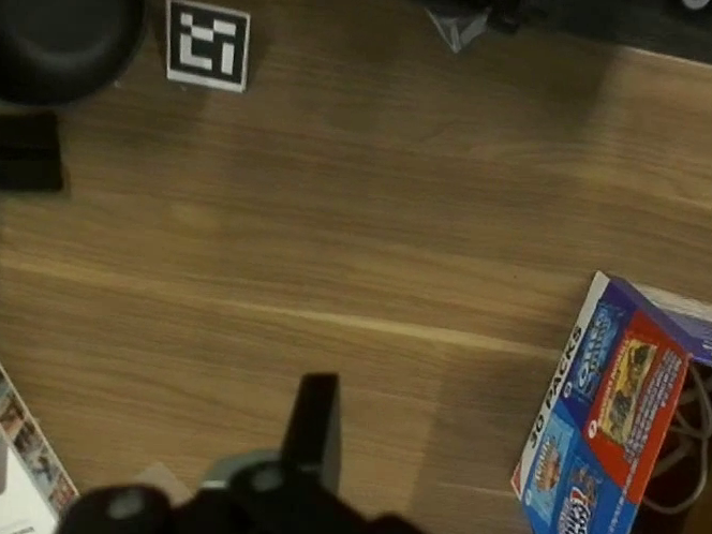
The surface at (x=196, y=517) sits 4 in from the camera.
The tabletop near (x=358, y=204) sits 28 in from the camera.
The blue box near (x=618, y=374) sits 24 in from the camera.
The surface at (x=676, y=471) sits 30 in from the camera.
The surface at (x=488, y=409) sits 30 in from the camera.
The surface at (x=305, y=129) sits 27 in from the camera.
